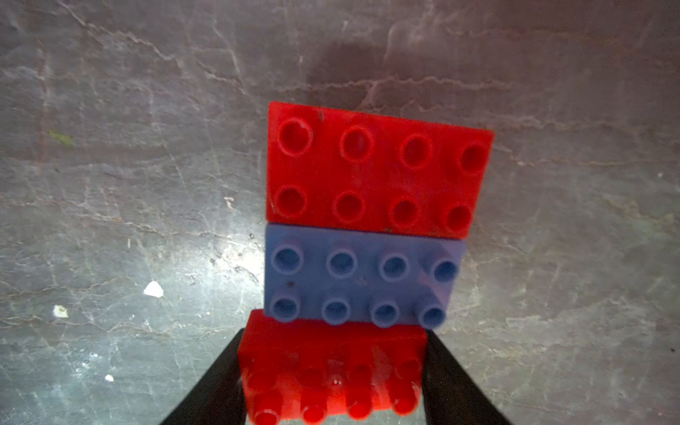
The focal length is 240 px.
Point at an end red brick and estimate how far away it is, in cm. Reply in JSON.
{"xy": [330, 350], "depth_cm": 7.9}
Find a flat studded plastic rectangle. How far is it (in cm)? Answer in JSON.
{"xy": [367, 221], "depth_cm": 7.1}
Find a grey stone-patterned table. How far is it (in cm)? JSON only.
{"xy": [111, 148], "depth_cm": 9.8}
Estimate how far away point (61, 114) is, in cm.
9.3
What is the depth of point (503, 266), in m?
0.126
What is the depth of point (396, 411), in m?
0.085
